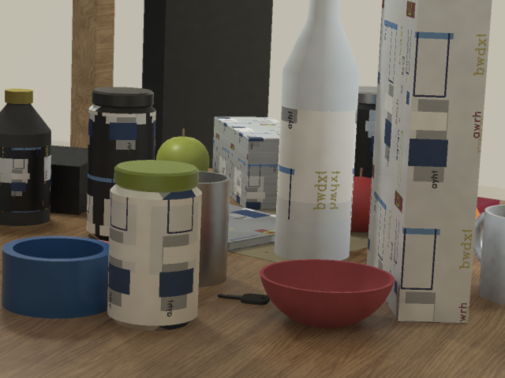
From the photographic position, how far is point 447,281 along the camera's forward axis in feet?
3.614

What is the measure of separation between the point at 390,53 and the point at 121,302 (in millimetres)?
339

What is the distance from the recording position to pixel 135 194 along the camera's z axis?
3.383 feet

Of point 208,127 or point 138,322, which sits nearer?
point 138,322

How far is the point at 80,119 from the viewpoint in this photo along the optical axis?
421.6 centimetres

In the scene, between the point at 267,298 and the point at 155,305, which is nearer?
the point at 155,305

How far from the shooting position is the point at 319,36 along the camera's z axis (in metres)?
1.276

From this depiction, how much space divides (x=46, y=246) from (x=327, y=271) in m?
0.245

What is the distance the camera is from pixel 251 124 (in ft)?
5.386

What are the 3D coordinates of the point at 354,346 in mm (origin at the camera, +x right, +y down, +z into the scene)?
(80, 123, 1034)

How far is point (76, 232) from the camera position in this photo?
1.389 m

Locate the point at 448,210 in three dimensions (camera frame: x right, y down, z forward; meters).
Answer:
(0.162, 0.018, 1.090)

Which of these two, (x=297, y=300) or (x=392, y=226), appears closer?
(x=297, y=300)

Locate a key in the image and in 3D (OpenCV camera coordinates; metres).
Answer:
[248,298], at (-0.004, 0.096, 1.146)

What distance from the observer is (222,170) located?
1.657 meters

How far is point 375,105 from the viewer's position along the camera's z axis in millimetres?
1542

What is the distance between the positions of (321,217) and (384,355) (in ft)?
0.981

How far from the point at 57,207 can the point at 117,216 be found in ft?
1.479
